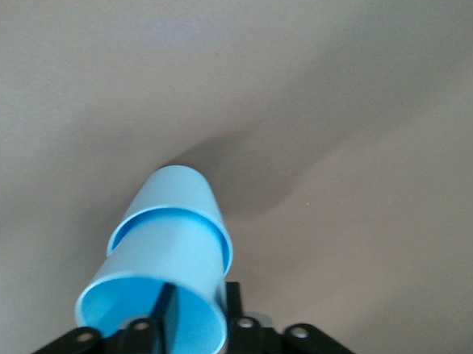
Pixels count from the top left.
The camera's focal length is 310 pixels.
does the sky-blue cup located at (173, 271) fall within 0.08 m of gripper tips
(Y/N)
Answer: Y
